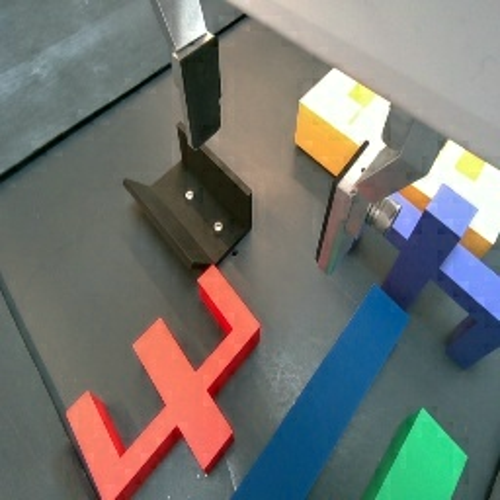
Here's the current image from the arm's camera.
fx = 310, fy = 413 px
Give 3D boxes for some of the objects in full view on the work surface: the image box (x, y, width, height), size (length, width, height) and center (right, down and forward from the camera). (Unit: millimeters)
1. black metal bracket: [123, 123, 129, 145]; [124, 86, 47]; [-71, -40, 343] mm

